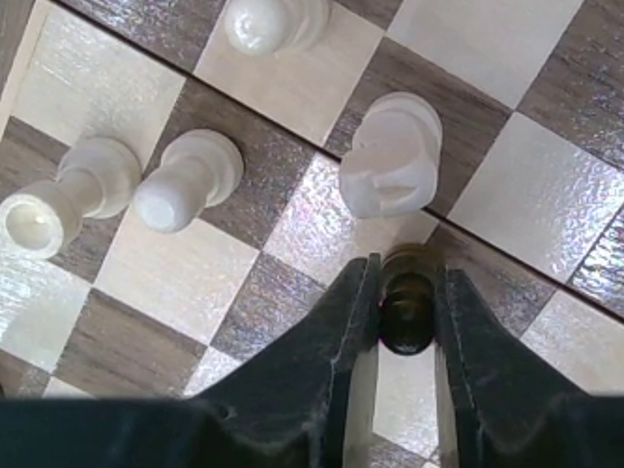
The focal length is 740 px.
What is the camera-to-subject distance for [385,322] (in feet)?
0.450

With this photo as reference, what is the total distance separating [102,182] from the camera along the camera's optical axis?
15.6 centimetres

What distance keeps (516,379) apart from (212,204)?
0.089 meters

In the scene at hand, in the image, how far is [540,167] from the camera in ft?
0.486

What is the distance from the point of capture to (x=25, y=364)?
0.640ft

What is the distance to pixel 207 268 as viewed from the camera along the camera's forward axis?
173 mm

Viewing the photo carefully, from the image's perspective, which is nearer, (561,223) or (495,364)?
(495,364)

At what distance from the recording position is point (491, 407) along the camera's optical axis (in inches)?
2.98

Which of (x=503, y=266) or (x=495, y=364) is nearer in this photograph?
(x=495, y=364)

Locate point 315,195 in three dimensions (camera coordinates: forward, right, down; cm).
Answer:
(16.0, 0.1, -0.8)

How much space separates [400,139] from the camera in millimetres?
124

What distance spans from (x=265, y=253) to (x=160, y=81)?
0.143 feet

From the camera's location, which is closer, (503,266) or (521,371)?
(521,371)

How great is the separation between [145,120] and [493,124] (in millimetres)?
74

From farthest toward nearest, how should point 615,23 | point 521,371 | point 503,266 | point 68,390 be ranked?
point 68,390 → point 503,266 → point 615,23 → point 521,371

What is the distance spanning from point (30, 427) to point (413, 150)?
0.091 m

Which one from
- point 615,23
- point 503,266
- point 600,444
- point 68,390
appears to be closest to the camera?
point 600,444

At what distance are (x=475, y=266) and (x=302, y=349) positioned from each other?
0.236 ft

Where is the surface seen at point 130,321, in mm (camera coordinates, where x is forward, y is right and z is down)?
(183, -42, 20)

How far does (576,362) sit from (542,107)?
61 mm

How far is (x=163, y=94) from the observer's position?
0.519ft

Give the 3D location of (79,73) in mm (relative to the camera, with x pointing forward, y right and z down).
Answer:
(160, -48, -34)

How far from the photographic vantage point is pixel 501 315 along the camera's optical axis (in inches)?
6.44
